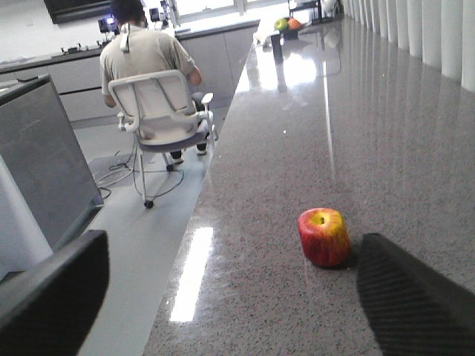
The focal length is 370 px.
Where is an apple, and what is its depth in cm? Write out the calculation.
Location: (322, 230)
Opposite edges: (318, 208), (330, 265)
Apparent size = √((330 − 318)² + (265 − 208)²) = 58 px
Actual size ≈ 7.7 cm
Depth = focal length × actual size / apparent size = 370 × 7.7 / 58 = 49.1 cm
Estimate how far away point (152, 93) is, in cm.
205.5
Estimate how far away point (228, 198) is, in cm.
71.2
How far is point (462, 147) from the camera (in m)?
0.707
